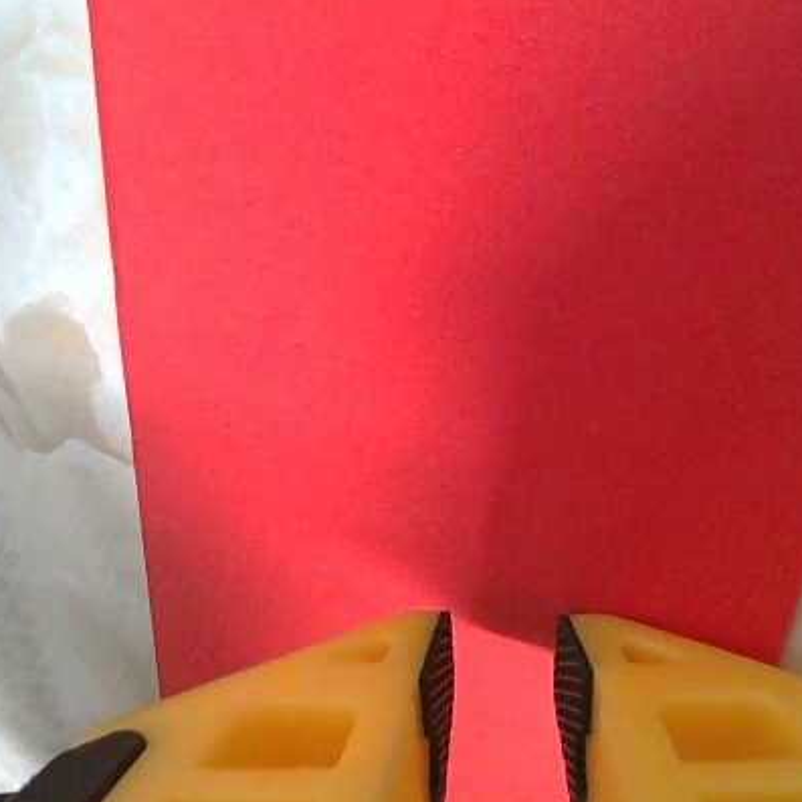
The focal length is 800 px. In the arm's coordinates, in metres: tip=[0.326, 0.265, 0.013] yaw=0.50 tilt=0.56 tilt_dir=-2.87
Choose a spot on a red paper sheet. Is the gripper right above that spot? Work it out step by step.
Red paper sheet: at (516, 162)
Going straight down, the gripper lands at: (524, 633)
Offset right in the picture ≈ -0.001 m
Offset up in the picture ≈ 0.055 m
Picture right, in the arm's axes = (cos(yaw), sin(yaw)) = (cos(0.50), sin(0.50)) = (0.878, 0.479)
Picture up, in the arm's axes = (-sin(yaw), cos(yaw)) = (-0.479, 0.878)
Move = offset right × picture right + offset up × picture up = -0.001 × (0.878, 0.479) + 0.055 × (-0.479, 0.878) = (-0.027, 0.048) m
Goal = tip + move = (0.326, 0.265) + (-0.027, 0.048) = (0.299, 0.313) m
Length of the move = √((-0.027)² + 0.048²) = 0.055 m
Lined up (within 0.02 m)? 0.055 ≥ 0.02, so no
